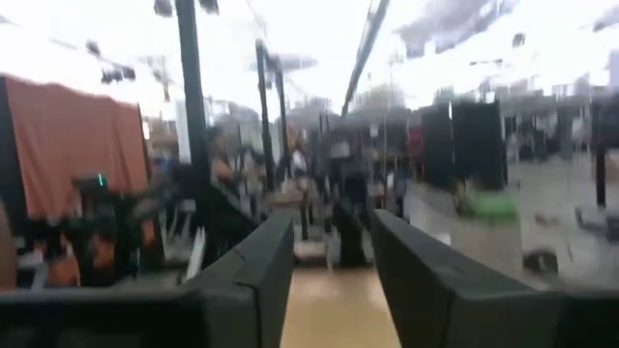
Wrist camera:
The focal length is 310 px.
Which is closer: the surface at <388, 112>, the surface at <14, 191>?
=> the surface at <14, 191>
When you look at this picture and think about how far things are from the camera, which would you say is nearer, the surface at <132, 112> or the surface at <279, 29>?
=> the surface at <132, 112>
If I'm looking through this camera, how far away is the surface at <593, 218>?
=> 3.60 meters
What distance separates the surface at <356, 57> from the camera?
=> 3.76 meters
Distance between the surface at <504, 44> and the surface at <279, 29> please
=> 2.77 meters
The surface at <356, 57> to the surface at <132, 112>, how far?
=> 2.52 meters
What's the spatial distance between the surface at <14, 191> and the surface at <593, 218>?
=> 5.37 meters
